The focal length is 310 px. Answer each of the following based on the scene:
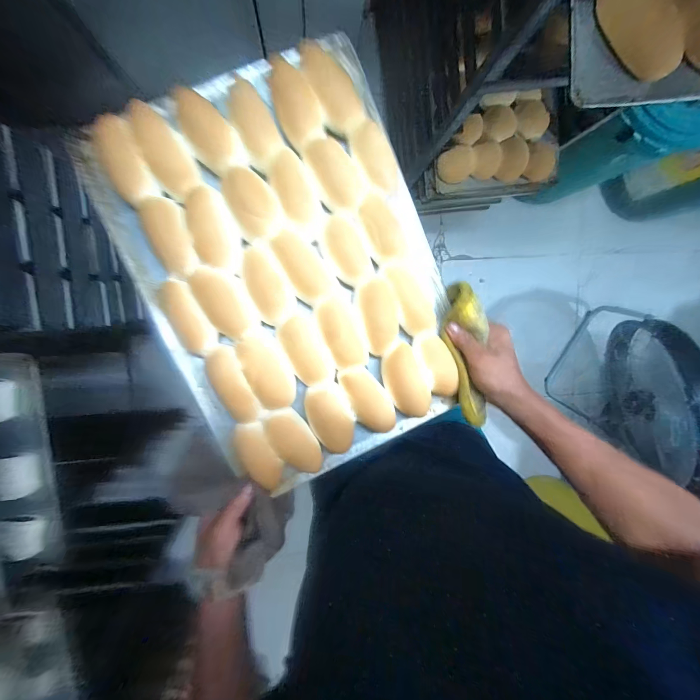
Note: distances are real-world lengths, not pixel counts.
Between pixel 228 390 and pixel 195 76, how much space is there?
0.688 meters

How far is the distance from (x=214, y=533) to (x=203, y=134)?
437mm

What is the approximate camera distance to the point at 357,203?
0.342 meters

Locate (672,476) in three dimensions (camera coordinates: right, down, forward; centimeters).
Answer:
(95.6, 37.5, 91.9)

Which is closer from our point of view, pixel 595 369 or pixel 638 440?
pixel 638 440

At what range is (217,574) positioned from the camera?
1.134 ft

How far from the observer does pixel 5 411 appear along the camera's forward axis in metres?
0.419

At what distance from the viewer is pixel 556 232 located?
1.229 meters

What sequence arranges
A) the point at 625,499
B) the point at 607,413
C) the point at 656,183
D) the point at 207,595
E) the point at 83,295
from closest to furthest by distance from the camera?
the point at 625,499, the point at 207,595, the point at 83,295, the point at 656,183, the point at 607,413

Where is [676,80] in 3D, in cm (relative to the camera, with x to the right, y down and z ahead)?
(41.3, -34.1, 39.2)

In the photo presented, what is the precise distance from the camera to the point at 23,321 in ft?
2.002

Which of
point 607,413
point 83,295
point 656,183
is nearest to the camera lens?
point 83,295

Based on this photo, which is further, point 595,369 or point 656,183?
point 595,369

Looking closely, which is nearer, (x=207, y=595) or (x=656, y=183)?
(x=207, y=595)

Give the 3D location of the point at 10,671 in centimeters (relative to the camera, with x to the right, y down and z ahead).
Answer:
(-46.3, 43.9, 42.2)

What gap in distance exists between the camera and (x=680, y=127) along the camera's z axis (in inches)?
27.93

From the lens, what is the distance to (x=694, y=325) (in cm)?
133.6

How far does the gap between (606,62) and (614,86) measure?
0.030 metres

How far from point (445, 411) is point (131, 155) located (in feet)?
1.457

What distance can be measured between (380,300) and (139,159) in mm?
277

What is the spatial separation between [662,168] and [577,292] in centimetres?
45.2

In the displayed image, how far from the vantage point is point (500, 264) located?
1234 mm

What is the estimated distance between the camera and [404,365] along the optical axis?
1.207 feet
